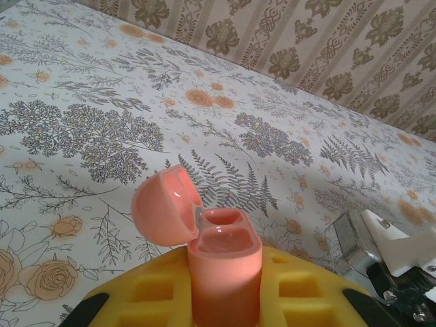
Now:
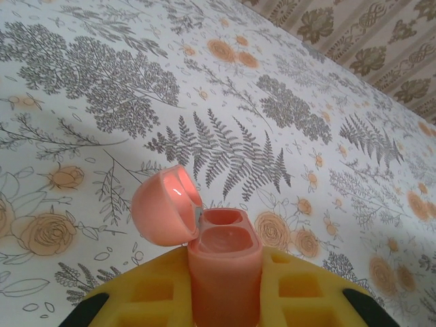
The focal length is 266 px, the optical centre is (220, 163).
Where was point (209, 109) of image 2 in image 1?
[192, 150]
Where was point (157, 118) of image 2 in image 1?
[145, 164]
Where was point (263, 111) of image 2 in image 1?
[244, 145]
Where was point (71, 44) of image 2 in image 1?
[65, 112]
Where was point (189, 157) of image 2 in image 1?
hidden
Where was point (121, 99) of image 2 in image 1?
[112, 152]
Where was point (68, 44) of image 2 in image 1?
[62, 112]
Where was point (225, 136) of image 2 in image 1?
[210, 172]
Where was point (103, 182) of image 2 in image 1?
[100, 226]
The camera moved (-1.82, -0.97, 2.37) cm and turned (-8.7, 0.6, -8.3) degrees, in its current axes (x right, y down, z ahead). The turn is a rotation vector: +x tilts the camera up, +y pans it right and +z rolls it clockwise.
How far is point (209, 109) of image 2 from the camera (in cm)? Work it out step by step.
In image 1: (192, 150)
Lens distortion: small
Corrected for the turn = (192, 150) rotated by (8.7, -0.6, 8.3) degrees = (194, 105)
Parallax in x = 194 - 209 = -15 px
Pixels from centre = 194 - 220 = -26 px
Depth = (focal length * move right - pixels from centre * move ahead) / parallax = (266 * (-1.82) - (-26) * 2.37) / (-15) = (-484.12 - (-61.62)) / (-15) = -422.5 / (-15) = 28.2 cm
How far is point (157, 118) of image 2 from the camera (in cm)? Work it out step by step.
In image 1: (145, 164)
Lens distortion: small
Corrected for the turn = (145, 164) rotated by (8.7, -0.6, 8.3) degrees = (145, 112)
Parallax in x = 145 - 157 = -12 px
Pixels from centre = 145 - 220 = -75 px
Depth = (focal length * move right - pixels from centre * move ahead) / parallax = (266 * (-1.82) - (-75) * 2.37) / (-12) = (-484.12 - (-177.75)) / (-12) = -306.37 / (-12) = 25.5 cm
